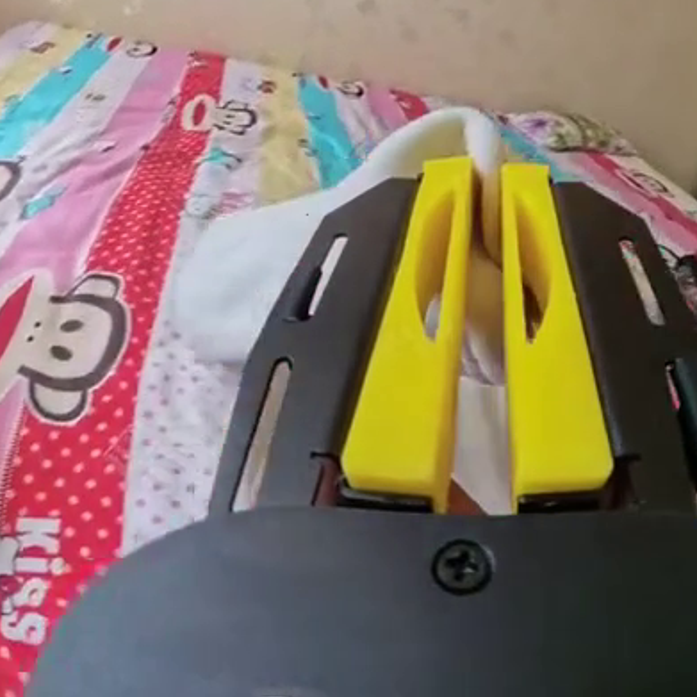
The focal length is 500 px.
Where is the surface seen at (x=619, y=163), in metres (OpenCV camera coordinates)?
(0.926, -0.605, 1.478)

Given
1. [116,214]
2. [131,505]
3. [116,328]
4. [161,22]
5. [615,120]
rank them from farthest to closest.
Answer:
[615,120], [161,22], [116,214], [116,328], [131,505]

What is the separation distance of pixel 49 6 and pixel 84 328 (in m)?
1.358

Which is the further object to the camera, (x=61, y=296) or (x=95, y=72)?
(x=95, y=72)

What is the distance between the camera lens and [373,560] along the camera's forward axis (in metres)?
0.060

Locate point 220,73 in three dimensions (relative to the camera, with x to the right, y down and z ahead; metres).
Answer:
(-0.398, -0.729, 1.281)

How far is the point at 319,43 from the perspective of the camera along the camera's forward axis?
1419 millimetres

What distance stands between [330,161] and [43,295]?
675 mm

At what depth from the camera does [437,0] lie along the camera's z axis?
134.6cm

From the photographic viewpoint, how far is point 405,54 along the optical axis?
146.7cm

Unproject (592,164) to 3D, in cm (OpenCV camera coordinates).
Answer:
(77.6, -56.3, 140.8)

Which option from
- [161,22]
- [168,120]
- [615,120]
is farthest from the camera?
[615,120]

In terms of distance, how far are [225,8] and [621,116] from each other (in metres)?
1.617

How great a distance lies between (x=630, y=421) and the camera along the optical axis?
6.8cm

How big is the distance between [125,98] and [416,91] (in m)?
0.983

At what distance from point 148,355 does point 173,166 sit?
0.472 metres

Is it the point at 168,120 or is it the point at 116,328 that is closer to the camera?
the point at 116,328

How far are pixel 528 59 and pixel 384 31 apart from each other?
560 millimetres

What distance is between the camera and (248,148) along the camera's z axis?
97.6cm

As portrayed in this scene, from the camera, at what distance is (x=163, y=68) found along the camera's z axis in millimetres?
1221

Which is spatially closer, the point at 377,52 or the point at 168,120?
the point at 168,120

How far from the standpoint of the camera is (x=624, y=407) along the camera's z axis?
70 millimetres

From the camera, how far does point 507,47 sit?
1.476 meters
